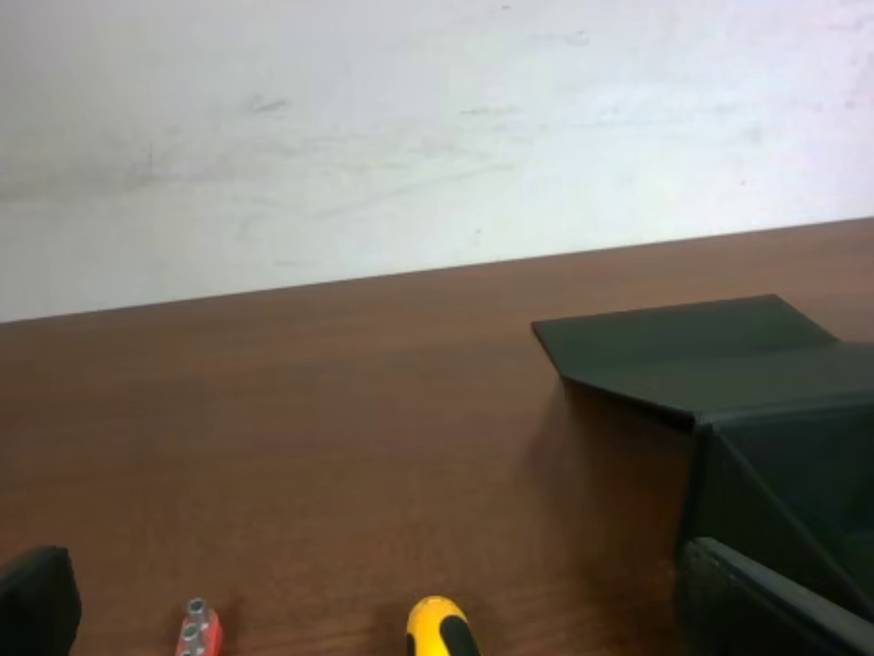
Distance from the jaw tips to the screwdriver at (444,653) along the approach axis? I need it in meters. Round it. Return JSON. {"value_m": 0.09}
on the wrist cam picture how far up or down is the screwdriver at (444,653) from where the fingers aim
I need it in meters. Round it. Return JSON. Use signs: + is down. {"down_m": 0.14}
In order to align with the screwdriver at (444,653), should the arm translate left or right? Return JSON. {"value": "right"}
